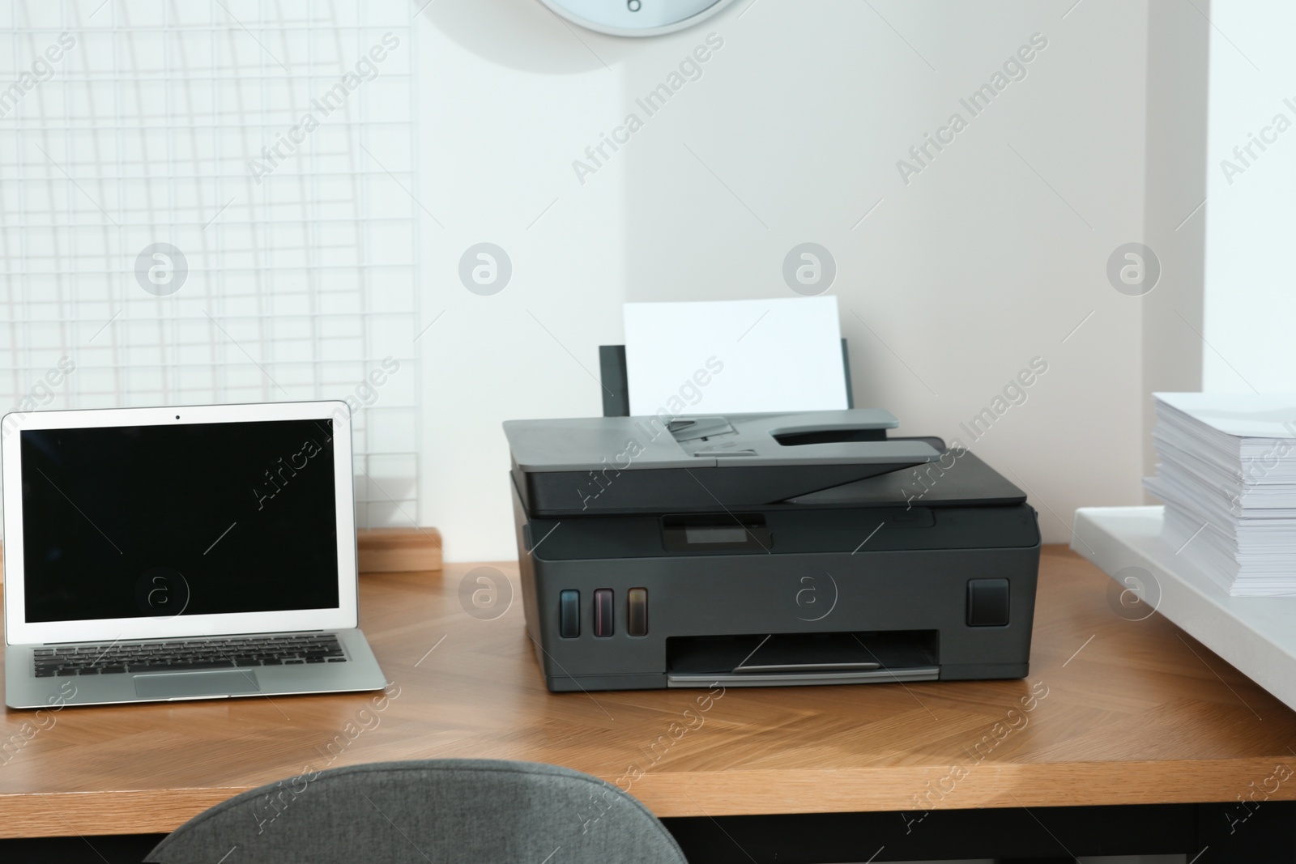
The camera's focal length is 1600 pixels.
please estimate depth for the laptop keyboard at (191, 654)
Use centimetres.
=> 146.0
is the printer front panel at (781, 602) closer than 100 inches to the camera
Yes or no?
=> Yes.
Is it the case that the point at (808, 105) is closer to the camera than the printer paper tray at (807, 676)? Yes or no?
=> No.
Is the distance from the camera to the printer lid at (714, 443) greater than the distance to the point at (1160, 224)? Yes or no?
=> No.
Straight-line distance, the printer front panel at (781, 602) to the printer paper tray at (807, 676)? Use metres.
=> 0.072
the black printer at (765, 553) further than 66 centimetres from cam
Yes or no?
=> Yes.
